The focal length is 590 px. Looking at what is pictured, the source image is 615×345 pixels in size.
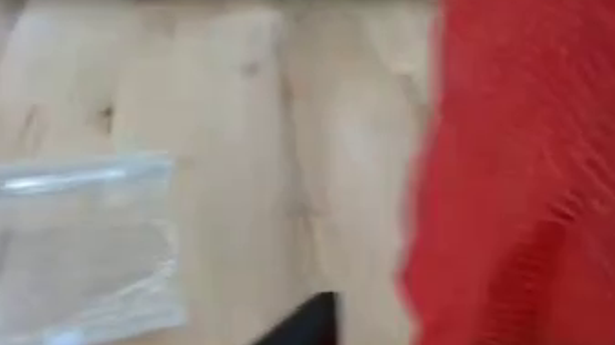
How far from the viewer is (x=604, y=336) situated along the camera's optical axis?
0.069 m

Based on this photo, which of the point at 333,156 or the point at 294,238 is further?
the point at 333,156

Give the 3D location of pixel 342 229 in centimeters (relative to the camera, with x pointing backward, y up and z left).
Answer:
(-35.8, -3.5, -2.2)

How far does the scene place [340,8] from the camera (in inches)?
23.49

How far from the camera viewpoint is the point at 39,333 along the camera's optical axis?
298 millimetres

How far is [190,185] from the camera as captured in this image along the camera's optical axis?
0.388 meters

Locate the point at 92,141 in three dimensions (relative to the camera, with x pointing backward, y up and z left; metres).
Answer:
(-0.421, 0.020, 0.144)

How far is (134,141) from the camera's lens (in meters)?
0.423

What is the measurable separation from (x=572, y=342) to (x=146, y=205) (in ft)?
1.075

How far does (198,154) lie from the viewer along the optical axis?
0.414 metres

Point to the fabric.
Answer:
(597, 212)

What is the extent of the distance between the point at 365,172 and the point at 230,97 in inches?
5.18

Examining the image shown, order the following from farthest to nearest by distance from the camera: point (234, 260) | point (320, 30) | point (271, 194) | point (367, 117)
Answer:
point (320, 30) > point (367, 117) > point (271, 194) > point (234, 260)

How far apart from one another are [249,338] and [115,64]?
292mm

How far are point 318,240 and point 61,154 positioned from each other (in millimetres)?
185

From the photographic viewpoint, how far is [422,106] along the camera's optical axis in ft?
1.529

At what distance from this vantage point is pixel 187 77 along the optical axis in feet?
1.601
